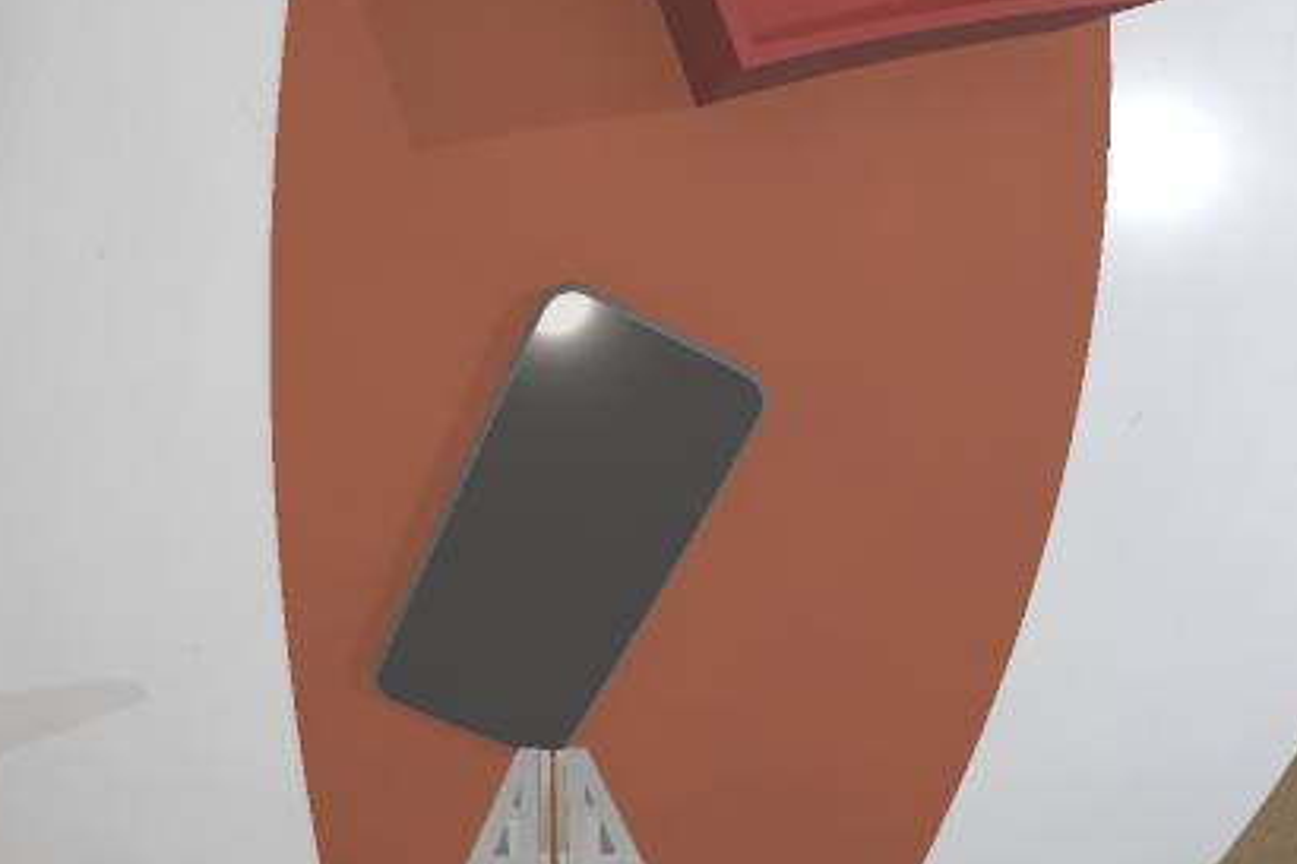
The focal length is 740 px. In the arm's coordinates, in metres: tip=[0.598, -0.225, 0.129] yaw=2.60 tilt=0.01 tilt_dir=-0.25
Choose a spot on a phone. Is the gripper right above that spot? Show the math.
Phone: pixel (567, 520)
Going straight down, the gripper lands at: (552, 578)
Error right in the image ≈ 0.004 m
Error up in the image ≈ 0.018 m
Image right, in the arm's axes = (cos(yaw), sin(yaw)) = (cos(2.60), sin(2.60)) = (-0.857, 0.516)
Image up, in the arm's axes = (-sin(yaw), cos(yaw)) = (-0.516, -0.857)
Move = error right · image right + error up · image up = 0.004 · (-0.857, 0.516) + 0.018 · (-0.516, -0.857) = (-0.013, -0.013) m
New position = tip + move = (0.598, -0.225) + (-0.013, -0.013) = (0.585, -0.238) m
Length of the move = √((-0.013)² + (-0.013)²) = 0.018 m
Lined up (within 0.02 m)? 0.018 < 0.02, so yes
